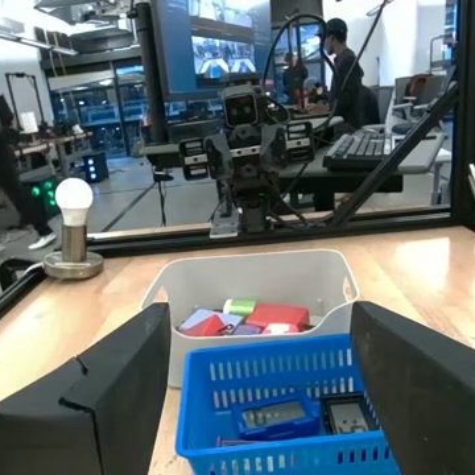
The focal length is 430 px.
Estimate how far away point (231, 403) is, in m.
0.35
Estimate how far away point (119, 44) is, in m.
4.70
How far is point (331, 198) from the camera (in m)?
1.01
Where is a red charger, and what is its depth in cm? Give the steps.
Position in the image: (271, 314)
Endpoints: (250, 316), (309, 316)
Apparent size = 309 - 250 = 59 px
Actual size ≈ 6.1 cm
Depth = focal length · actual size / apparent size = 430 · 6.1 / 59 = 44.5 cm
